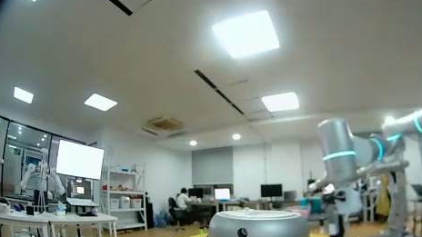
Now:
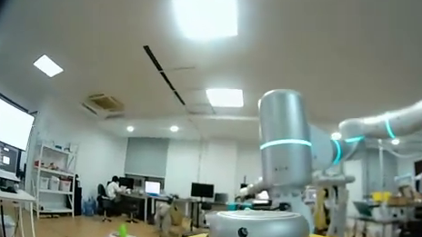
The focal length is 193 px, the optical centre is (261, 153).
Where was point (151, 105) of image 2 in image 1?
[211, 119]
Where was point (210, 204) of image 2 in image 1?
[280, 203]
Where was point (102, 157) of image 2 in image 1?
[168, 173]
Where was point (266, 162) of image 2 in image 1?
[330, 167]
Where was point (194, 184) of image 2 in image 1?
[262, 186]
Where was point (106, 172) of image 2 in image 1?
[175, 186]
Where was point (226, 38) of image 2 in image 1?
[271, 51]
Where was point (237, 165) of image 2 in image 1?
[302, 162]
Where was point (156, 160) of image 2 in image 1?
[223, 167]
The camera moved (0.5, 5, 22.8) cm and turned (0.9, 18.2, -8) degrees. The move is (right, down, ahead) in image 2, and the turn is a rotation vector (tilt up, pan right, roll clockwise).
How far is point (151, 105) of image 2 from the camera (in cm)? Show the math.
Match in image 1: (211, 119)
Lens distortion: too large to triangulate
Estimated depth ≈ 339.1 cm
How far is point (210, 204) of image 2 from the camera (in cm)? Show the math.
Match in image 1: (280, 203)
Lens distortion: small
With the camera's turn undone = (280, 203) rotated by (-0.9, -18.2, 8) degrees = (210, 205)
Parallax in y = 205 - 204 = 1 px, too small to triangulate
Estimated depth ≈ 446.1 cm
